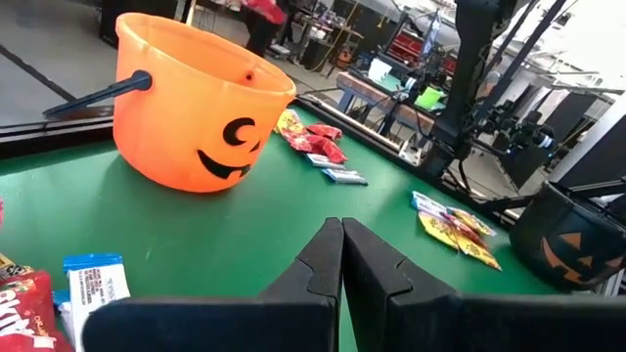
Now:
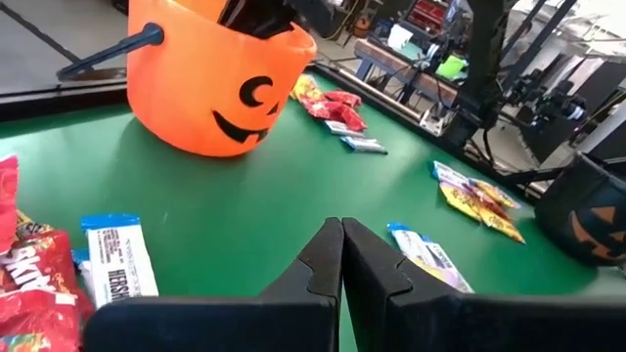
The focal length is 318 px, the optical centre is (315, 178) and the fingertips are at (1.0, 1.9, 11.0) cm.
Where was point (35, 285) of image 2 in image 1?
[14, 329]
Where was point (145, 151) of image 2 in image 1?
[128, 188]
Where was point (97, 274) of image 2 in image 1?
[77, 315]
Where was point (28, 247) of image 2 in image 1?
[8, 290]
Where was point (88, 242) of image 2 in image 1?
[69, 283]
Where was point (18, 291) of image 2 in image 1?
out of view
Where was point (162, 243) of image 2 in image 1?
[144, 281]
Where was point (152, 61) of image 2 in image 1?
[139, 104]
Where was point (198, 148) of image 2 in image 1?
[182, 184]
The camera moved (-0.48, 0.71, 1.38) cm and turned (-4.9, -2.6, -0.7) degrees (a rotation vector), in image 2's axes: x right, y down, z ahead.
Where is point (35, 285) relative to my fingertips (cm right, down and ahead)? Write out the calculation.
In image 1: (14, 329)
Lens distortion: small, but the parallax is too slight for a reliable depth
Estimated depth: about 16.1 cm
Right of the camera = (x - centre x) * depth / focal length = (35 - 315) * 16.1 / 318 = -14.2 cm
Down from the camera = (y - centre y) * depth / focal length = (285 - 178) * 16.1 / 318 = 5.4 cm
Offset = (right, down, depth) - fingertips = (-14.2, 5.4, 16.1) - (1.0, 1.9, 11.0) = (-15.2, 3.5, 5.1) cm
Would closing now pinch that exact spot? no
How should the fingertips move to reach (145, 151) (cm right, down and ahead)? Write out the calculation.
In image 1: (128, 188)
Lens distortion: small
Corrected for the turn = (128, 188) rotated by (4.9, 2.6, 0.7) degrees = (147, 159)
Shift in y = 159 - 151 = 8 px, too small to triangulate
Estimated depth: about 29.6 cm
Right of the camera = (x - centre x) * depth / focal length = (145 - 315) * 29.6 / 318 = -15.8 cm
Down from the camera = (y - centre y) * depth / focal length = (151 - 178) * 29.6 / 318 = -2.5 cm
Offset = (right, down, depth) - fingertips = (-15.8, -2.5, 29.6) - (1.0, 1.9, 11.0) = (-16.8, -4.4, 18.6) cm
Would closing now pinch that exact spot? no
